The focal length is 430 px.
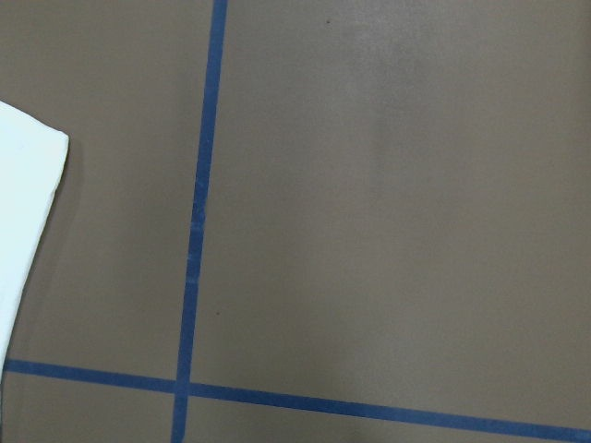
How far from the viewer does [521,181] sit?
28.7 cm

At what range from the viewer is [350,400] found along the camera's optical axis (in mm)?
300

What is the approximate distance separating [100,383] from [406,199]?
0.840 feet

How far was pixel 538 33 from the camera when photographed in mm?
283

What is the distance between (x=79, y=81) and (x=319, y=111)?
6.73 inches

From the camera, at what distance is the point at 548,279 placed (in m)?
0.289

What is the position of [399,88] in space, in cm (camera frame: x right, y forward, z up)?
(7.0, 28.9, 9.0)

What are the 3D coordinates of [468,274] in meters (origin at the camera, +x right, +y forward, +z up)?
(0.117, 0.292, -0.037)

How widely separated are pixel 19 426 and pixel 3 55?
272 mm

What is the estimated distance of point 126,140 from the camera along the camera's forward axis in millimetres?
302

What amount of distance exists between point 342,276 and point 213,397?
0.127 metres

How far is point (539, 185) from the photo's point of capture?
0.286m

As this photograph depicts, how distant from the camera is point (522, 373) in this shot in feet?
0.958

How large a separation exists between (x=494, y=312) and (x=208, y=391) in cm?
20.8

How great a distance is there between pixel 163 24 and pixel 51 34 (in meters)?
0.082

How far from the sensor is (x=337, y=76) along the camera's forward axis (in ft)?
0.957

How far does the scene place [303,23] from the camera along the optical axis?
292mm

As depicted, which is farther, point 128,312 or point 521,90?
point 128,312

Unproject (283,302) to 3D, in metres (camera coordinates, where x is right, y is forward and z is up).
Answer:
(-0.009, 0.300, -0.058)
